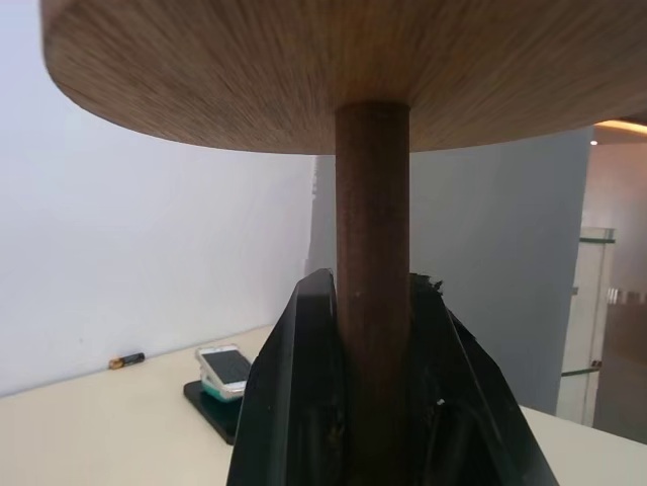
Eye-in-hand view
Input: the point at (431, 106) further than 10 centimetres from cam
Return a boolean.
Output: false
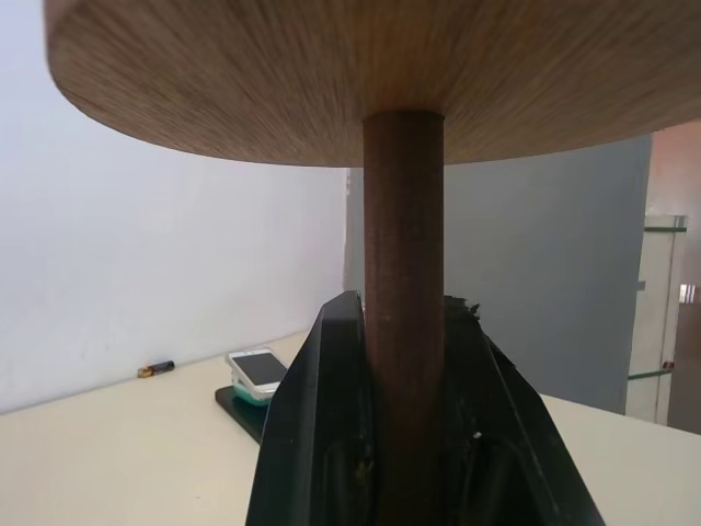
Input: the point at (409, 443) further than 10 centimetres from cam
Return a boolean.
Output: false
